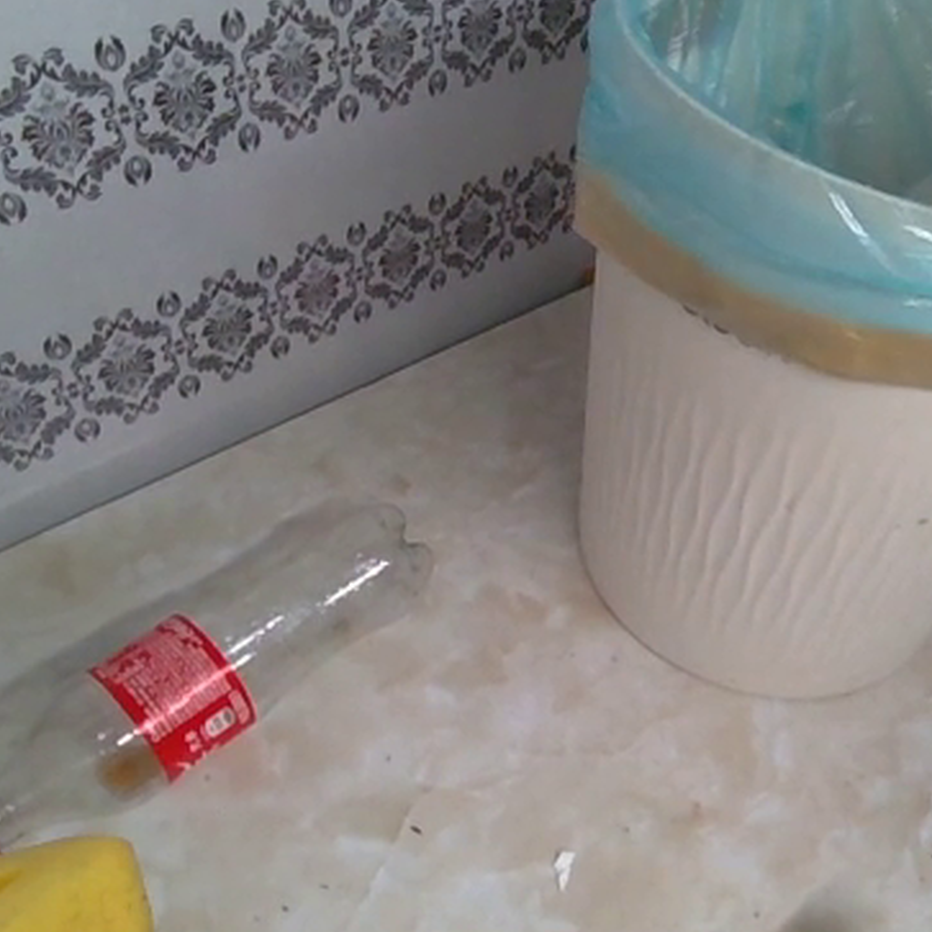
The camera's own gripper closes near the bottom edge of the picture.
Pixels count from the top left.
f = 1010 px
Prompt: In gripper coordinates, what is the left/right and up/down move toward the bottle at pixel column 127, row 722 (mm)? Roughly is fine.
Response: 204 millimeters left, then 185 millimeters down

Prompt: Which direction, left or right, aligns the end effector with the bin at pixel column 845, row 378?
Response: Right

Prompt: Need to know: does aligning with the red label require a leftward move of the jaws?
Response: Yes

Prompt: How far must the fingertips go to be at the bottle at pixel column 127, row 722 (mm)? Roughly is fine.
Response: 385 millimeters

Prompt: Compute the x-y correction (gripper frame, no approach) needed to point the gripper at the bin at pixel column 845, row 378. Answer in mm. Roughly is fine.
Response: 82 millimeters right, then 39 millimeters down

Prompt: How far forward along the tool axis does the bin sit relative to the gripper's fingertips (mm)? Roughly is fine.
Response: 280 millimeters

